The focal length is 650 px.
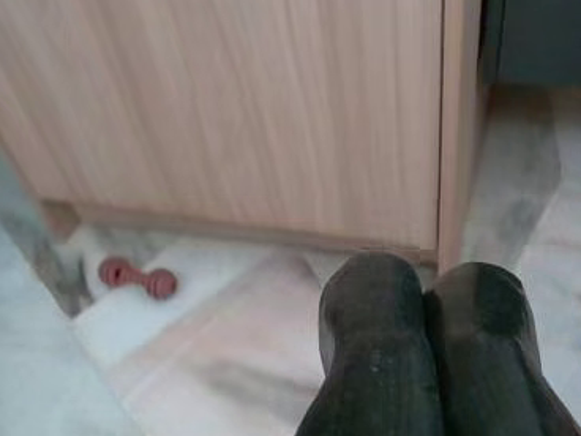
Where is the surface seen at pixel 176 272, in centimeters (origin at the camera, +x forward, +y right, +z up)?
(90.6, -15.6, -7.6)

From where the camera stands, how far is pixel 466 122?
70.3 cm

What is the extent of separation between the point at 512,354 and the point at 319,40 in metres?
0.57

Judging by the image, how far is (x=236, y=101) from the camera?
69.4cm

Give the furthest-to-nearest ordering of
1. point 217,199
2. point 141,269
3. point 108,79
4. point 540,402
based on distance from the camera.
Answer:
1. point 141,269
2. point 217,199
3. point 108,79
4. point 540,402

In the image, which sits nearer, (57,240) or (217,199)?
(217,199)

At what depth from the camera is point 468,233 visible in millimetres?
887

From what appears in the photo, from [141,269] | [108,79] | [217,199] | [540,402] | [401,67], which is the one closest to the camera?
[540,402]

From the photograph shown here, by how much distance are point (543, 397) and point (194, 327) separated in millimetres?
794

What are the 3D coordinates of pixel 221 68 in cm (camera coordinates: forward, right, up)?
(66.9, -6.7, 14.7)

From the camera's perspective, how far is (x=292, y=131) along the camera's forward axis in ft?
2.28

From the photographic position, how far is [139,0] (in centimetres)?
64.4

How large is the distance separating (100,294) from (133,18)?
39.1 centimetres

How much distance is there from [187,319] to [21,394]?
8.29 inches

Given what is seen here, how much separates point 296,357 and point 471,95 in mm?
369

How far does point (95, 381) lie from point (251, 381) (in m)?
0.19

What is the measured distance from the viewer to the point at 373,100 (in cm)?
63.4

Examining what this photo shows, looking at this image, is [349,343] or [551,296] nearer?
[349,343]

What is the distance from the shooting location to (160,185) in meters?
0.83

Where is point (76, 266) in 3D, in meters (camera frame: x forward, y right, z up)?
(0.942, -0.298, -0.070)

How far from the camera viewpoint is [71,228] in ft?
3.22

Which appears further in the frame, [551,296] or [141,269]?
[141,269]

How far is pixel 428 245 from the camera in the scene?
748mm
